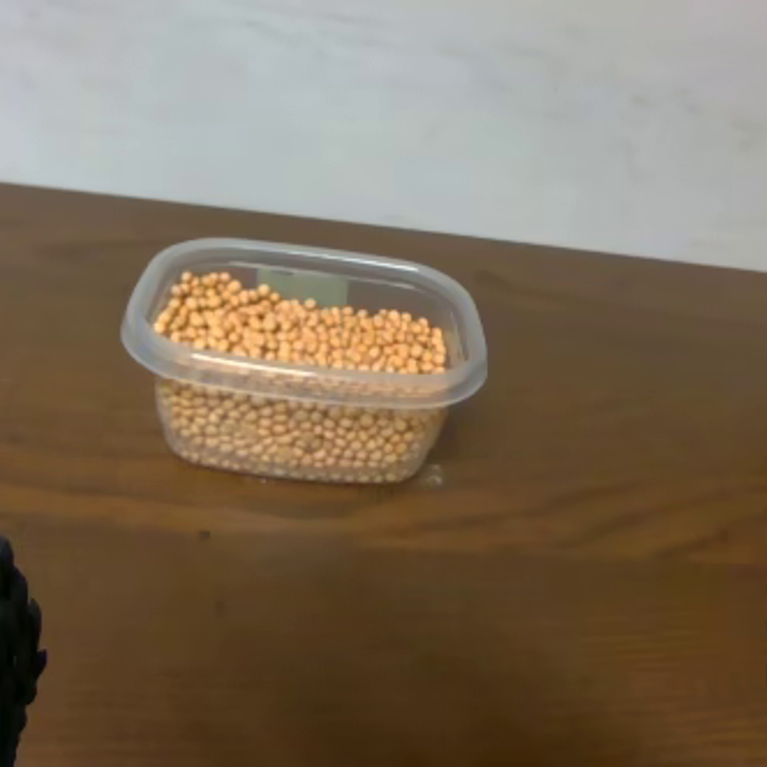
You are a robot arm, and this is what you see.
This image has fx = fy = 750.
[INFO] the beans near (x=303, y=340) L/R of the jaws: left
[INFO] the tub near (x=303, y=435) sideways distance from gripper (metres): left by 0.038
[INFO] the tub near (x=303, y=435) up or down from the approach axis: down
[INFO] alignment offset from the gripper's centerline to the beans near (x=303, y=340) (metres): left by 0.042, then down by 0.074
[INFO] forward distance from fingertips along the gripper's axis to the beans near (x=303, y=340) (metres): 0.254
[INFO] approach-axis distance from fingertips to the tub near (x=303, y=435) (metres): 0.207
